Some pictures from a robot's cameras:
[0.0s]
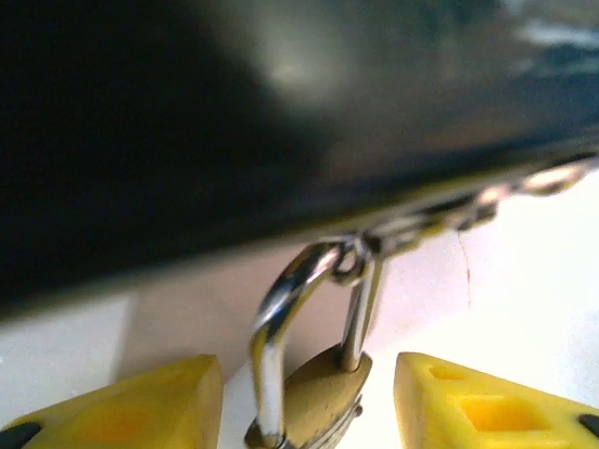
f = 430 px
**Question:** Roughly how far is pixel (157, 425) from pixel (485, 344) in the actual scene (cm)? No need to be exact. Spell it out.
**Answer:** twelve centimetres

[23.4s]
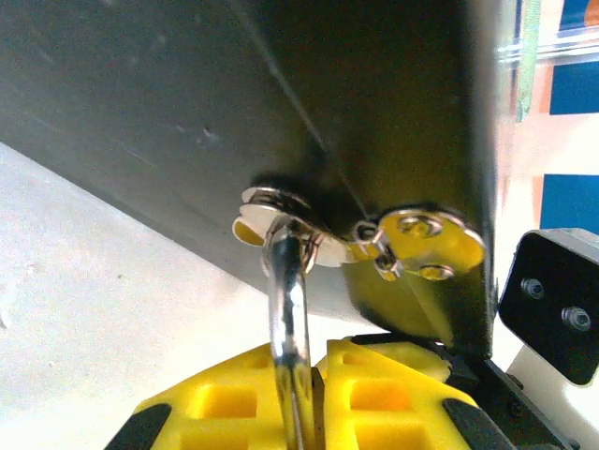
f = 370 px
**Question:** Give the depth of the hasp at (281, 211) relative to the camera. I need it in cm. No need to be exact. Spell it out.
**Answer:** six centimetres

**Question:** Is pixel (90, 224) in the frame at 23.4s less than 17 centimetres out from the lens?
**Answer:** yep

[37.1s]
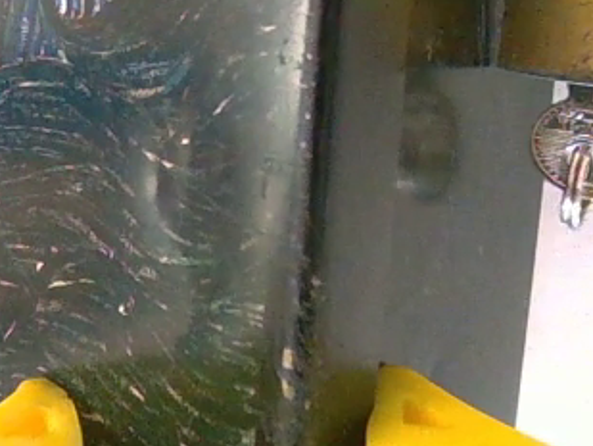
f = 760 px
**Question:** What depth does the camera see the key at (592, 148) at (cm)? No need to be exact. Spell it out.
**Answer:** thirteen centimetres

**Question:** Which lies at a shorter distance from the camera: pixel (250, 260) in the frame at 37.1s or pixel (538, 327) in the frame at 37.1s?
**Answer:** pixel (250, 260) in the frame at 37.1s

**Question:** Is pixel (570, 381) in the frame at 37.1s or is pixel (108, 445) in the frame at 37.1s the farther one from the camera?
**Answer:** pixel (570, 381) in the frame at 37.1s

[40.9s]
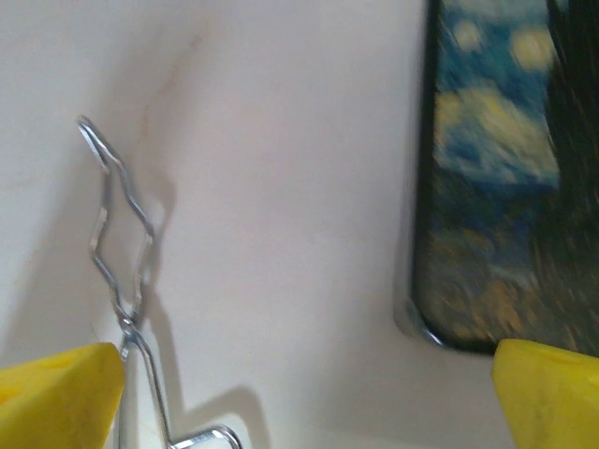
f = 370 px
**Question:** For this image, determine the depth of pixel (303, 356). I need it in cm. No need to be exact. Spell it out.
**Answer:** nineteen centimetres

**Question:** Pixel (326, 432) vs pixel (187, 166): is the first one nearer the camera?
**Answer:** yep

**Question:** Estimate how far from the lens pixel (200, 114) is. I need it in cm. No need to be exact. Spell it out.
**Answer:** twenty-four centimetres

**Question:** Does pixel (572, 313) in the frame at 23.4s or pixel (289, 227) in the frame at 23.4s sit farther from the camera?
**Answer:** pixel (572, 313) in the frame at 23.4s

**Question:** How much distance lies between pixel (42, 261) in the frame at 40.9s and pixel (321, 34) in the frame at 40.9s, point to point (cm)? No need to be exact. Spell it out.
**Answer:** twenty-three centimetres

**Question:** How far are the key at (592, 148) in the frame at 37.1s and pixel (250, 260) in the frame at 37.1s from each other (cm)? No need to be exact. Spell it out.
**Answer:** eight centimetres

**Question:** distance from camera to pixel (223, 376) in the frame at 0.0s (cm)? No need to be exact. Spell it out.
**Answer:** ten centimetres

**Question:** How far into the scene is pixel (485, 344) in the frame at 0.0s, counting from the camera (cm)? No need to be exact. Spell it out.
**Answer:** fifteen centimetres

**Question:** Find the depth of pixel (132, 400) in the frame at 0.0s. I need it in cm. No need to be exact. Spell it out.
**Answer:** seven centimetres

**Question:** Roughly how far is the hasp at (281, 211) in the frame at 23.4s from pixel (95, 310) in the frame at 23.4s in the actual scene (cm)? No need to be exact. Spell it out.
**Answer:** six centimetres

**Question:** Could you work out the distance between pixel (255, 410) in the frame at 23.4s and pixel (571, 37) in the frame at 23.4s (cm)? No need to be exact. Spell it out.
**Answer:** eighty-three centimetres

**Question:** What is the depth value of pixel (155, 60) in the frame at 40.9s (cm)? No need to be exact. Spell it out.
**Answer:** twenty-six centimetres

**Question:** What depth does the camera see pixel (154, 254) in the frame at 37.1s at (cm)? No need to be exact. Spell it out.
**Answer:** seven centimetres

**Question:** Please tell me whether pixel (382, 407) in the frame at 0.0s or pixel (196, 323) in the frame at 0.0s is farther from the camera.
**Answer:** pixel (382, 407) in the frame at 0.0s

